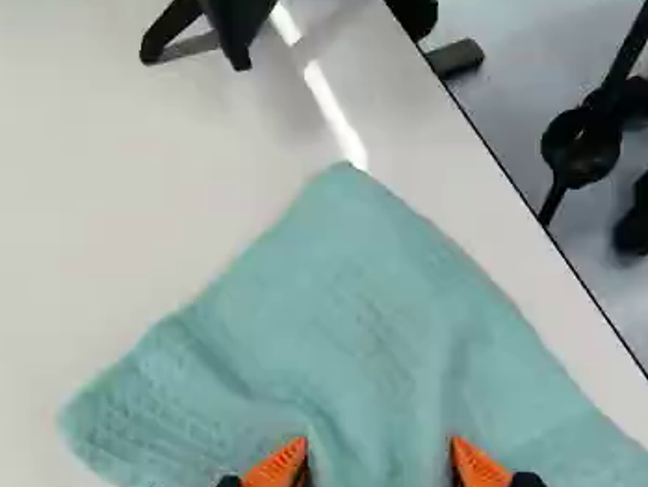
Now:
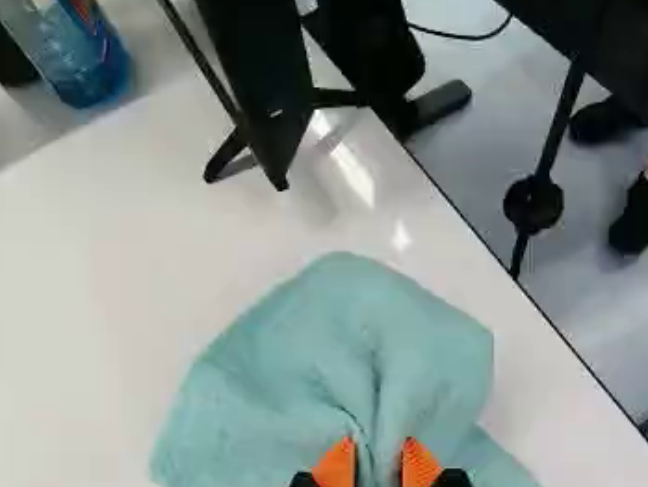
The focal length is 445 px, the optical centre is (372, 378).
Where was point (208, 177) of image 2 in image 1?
[147, 55]
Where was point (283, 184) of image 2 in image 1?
[243, 61]
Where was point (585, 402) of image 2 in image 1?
[637, 415]
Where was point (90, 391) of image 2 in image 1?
out of view
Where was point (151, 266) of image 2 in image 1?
[53, 168]
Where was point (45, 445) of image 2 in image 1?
out of view
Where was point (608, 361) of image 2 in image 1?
hidden
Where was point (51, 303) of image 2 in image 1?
out of view
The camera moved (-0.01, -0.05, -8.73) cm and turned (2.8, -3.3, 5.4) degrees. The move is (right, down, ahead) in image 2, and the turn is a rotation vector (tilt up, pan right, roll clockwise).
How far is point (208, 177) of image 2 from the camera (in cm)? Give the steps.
In image 1: (147, 55)
Lens distortion: small
With the camera's turn undone = (147, 55) rotated by (-2.8, 3.3, -5.4) degrees = (158, 115)
Parallax in y = 115 - 177 = -62 px
Pixels from centre = 115 - 378 = -263 px
Depth = (focal length · move down - pixels from centre · move ahead) / parallax = (445 · (-0.05) - (-263) · (-8.73)) / (-62) = (-22.25 - 2295.99) / (-62) = -2318.24 / (-62) = 37.4 cm
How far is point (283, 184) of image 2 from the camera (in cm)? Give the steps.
In image 1: (243, 61)
Lens distortion: small
With the camera's turn undone = (243, 61) rotated by (-2.8, 3.3, -5.4) degrees = (247, 109)
Parallax in y = 109 - 184 = -75 px
Pixels from centre = 109 - 378 = -269 px
Depth = (focal length · move down - pixels from centre · move ahead) / parallax = (445 · (-0.05) - (-269) · (-8.73)) / (-75) = (-22.25 - 2348.37) / (-75) = -2370.62 / (-75) = 31.6 cm
